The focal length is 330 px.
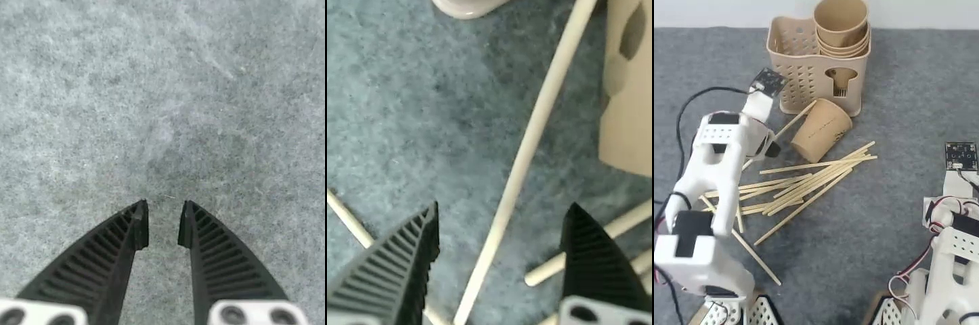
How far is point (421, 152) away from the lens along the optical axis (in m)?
0.14

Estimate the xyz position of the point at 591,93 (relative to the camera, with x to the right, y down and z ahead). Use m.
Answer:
(0.040, -0.027, 0.133)

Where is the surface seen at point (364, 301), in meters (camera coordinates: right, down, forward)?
(-0.030, 0.034, 0.079)

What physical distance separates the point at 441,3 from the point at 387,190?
0.259 feet

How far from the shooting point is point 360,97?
13.3 cm

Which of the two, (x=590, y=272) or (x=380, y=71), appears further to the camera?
(x=380, y=71)

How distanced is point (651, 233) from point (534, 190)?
5.1 centimetres

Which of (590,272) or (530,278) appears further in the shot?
(530,278)

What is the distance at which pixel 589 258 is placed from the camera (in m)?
0.10

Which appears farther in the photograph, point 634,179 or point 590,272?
point 634,179

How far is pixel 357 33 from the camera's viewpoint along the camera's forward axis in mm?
130

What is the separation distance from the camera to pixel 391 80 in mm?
133

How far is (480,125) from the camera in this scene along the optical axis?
13.6cm

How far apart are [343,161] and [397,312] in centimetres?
8.2

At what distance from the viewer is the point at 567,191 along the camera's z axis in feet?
0.46

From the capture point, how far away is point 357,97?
0.437 ft

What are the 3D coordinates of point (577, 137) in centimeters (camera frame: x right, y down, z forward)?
(3.5, -1.0, 13.6)

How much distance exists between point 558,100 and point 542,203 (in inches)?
1.67

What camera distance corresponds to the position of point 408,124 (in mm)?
135

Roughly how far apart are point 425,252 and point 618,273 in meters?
0.06

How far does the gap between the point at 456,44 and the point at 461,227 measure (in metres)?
0.08
